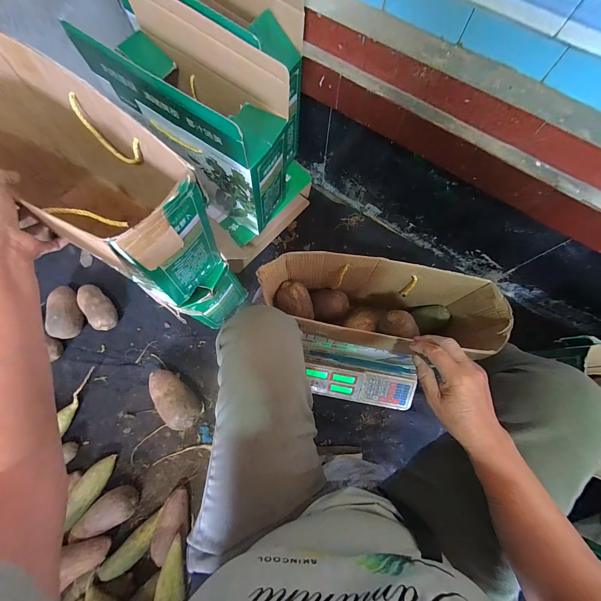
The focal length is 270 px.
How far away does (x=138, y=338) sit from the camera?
76.6cm

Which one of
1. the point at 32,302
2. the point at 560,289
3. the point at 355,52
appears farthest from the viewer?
the point at 560,289

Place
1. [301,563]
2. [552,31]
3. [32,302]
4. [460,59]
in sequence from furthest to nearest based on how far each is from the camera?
[460,59] → [552,31] → [32,302] → [301,563]

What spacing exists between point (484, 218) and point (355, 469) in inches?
24.96

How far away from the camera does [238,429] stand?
0.315m

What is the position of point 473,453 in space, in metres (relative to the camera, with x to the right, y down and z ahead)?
(0.195, 0.172, 0.306)

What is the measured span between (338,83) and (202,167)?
1.071 ft

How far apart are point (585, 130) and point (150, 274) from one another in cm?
68.1

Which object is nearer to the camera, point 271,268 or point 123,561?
point 271,268

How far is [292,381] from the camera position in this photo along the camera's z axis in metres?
0.330

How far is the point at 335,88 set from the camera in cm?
55.4

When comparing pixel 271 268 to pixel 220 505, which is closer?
pixel 220 505

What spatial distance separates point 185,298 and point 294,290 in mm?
224

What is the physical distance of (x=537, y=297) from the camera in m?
0.738

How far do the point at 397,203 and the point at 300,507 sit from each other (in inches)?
28.66

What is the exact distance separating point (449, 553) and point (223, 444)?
0.329 m

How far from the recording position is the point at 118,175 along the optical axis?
2.042 ft

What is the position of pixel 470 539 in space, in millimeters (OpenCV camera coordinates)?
(216, 304, 345)

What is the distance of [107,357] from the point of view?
0.749m

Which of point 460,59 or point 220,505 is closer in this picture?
point 220,505

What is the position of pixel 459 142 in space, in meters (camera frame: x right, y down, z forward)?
(0.290, -0.288, 0.496)

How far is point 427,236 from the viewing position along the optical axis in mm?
798

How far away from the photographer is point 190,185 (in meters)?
0.351
